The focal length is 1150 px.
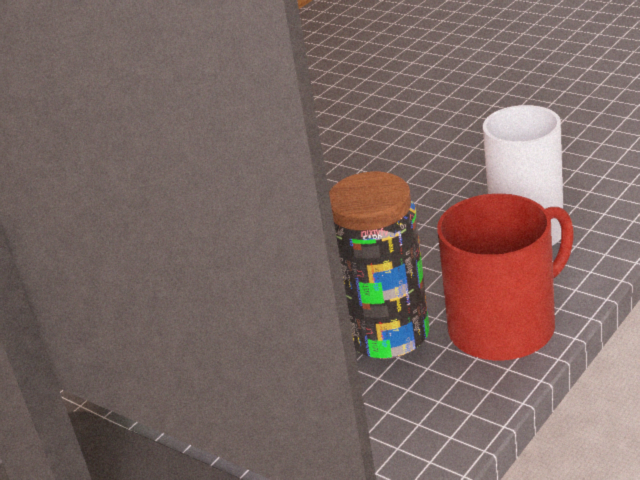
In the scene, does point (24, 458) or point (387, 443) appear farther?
point (387, 443)

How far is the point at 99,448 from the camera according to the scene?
876mm

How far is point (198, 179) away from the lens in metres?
0.521

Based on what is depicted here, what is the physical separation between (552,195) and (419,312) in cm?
17.6

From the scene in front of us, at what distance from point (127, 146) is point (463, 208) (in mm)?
433

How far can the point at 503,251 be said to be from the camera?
0.949 meters

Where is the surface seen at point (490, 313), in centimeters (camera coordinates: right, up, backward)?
(13.1, -5.6, -88.3)

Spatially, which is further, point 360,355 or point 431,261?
point 431,261

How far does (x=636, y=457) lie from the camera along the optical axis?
2.007 metres

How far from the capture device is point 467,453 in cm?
83.0

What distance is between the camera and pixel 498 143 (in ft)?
3.179

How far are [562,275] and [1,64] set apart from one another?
569mm

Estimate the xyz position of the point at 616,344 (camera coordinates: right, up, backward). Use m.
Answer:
(0.580, -0.205, -2.256)

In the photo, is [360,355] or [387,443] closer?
[387,443]

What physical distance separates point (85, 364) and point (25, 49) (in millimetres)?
213

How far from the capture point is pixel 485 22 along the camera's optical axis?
142.6 cm

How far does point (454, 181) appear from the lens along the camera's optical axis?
1.134 metres
